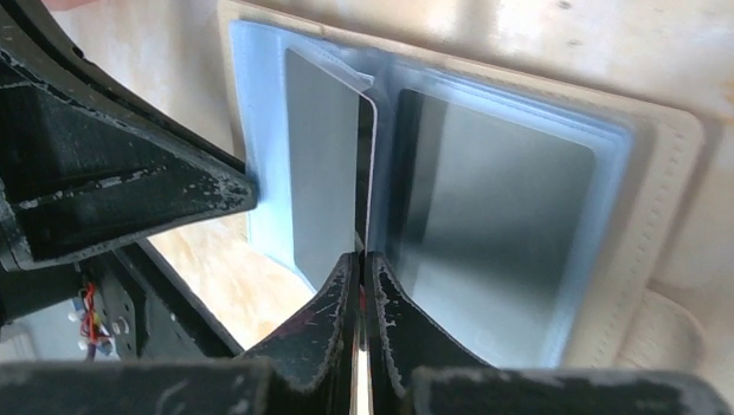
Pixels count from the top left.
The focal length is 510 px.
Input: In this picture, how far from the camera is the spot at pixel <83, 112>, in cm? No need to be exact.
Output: The z-distance from the camera to the spot at pixel <83, 112> is 17 centimeters.
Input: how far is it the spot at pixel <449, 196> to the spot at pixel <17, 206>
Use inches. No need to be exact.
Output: Measured in 3D, the distance from the spot at pixel <449, 196> to the spot at pixel <17, 206> is 6 inches.
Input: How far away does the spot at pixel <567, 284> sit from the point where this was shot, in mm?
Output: The camera sees the spot at pixel <567, 284> at a depth of 122 millimeters.
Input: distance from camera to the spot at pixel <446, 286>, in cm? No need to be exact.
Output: Relative to the camera, the spot at pixel <446, 286> sits at a depth of 15 centimeters.
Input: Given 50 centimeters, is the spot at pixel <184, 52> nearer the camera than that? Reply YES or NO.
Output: YES
